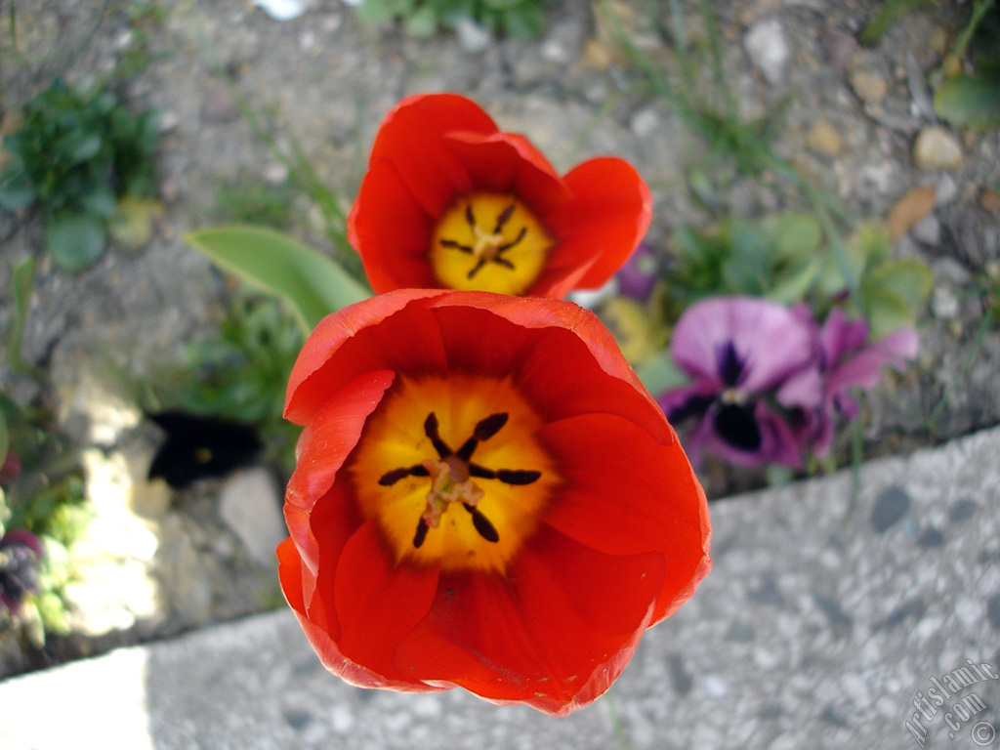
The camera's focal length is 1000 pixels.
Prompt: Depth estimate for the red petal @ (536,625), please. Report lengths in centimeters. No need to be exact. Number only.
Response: 19

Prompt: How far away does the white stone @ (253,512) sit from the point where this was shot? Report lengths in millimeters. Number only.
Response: 286

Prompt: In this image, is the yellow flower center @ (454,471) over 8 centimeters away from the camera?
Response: Yes.

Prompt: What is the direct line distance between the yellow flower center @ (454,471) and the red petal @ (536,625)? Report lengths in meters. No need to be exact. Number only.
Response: 0.03

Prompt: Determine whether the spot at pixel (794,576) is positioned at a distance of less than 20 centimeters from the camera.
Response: No.

